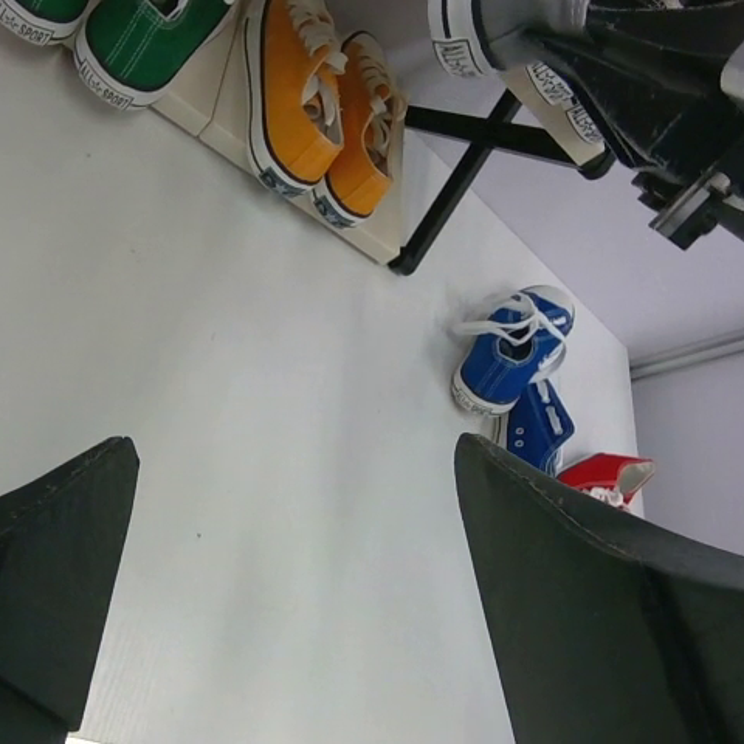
**Question:** Give the along-axis distance from the fingertip plane to the green shoe at x=135, y=45. I need it in centimeters.
**Answer:** 32.9

**Question:** Relative to my fingertips, how far to the side is the green shoe at x=135, y=45 in centimeters? Use signs: + is right.
**Answer:** -10.4

